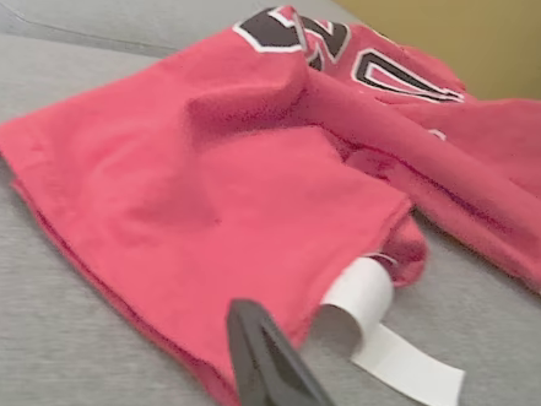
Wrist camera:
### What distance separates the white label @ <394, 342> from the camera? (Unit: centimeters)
The camera sees the white label @ <394, 342> at a depth of 22.1 centimeters.

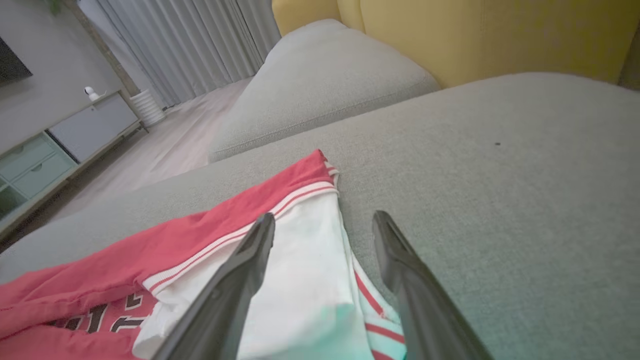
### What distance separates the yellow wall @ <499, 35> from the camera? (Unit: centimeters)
The camera sees the yellow wall @ <499, 35> at a depth of 39.9 centimeters.

